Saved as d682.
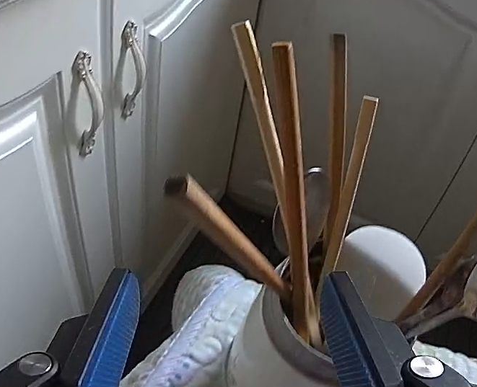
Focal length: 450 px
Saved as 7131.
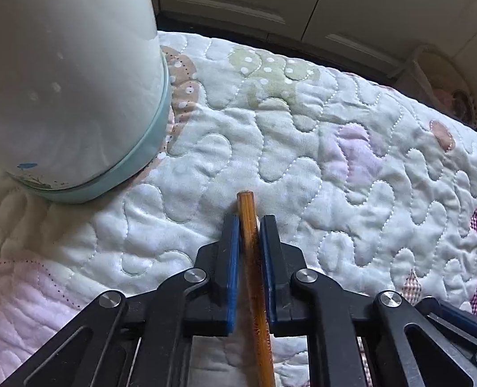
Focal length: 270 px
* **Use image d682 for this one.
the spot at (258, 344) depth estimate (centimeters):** 22.4
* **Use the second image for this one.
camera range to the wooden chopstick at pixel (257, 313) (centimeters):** 11.3
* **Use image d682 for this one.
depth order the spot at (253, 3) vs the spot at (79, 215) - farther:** spot at (253, 3)
